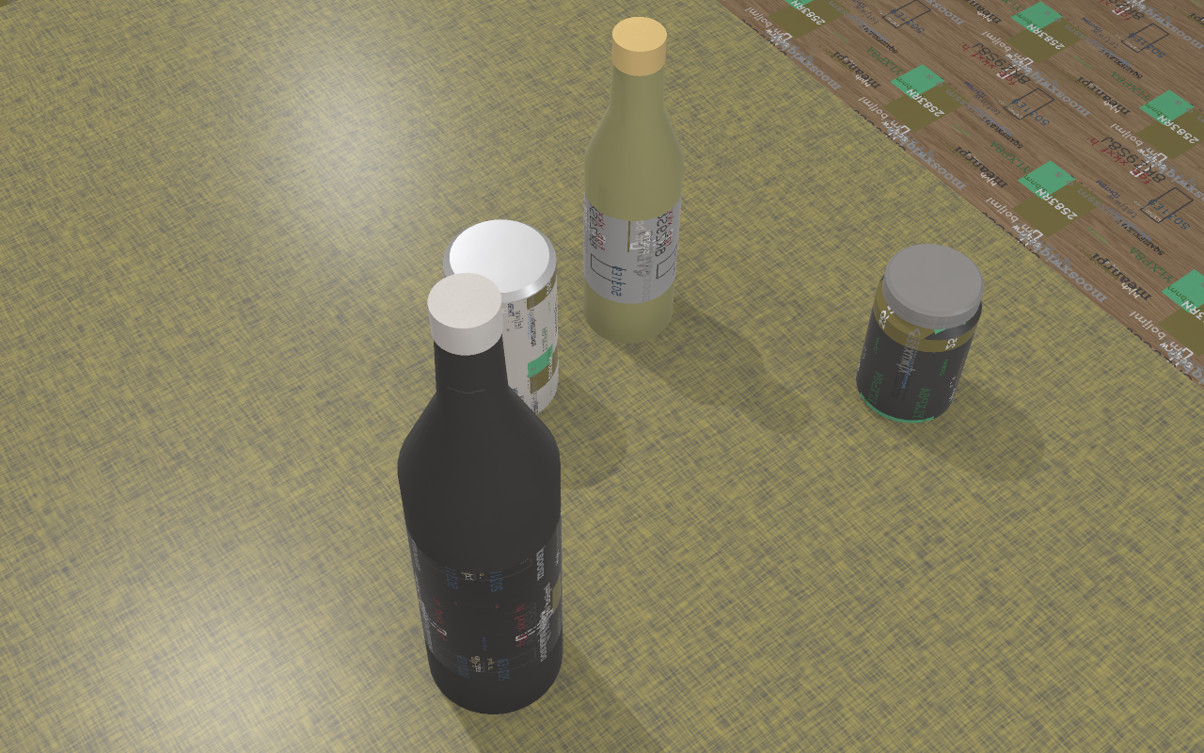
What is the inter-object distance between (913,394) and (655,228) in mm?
189

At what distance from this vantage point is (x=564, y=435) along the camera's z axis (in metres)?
0.935

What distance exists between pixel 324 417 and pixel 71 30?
0.449m

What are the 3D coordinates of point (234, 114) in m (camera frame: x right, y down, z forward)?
(-0.275, -0.196, 1.115)

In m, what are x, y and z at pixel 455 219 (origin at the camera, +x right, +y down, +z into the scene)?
(-0.103, -0.111, 1.050)

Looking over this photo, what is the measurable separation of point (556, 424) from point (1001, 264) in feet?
1.105

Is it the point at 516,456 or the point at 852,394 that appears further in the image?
the point at 852,394

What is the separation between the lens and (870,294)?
3.321ft

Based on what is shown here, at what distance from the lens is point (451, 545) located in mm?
683

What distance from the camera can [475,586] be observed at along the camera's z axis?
709 millimetres

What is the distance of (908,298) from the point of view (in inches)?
34.12

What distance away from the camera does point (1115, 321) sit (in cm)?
100.0

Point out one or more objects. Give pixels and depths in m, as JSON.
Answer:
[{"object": "bottle", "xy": [632, 194], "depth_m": 0.874}]

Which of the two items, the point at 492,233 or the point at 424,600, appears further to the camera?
the point at 492,233

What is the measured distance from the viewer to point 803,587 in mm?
869

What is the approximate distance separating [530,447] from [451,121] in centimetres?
50.4

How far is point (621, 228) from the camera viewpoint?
89.8cm

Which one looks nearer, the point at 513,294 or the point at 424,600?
the point at 424,600
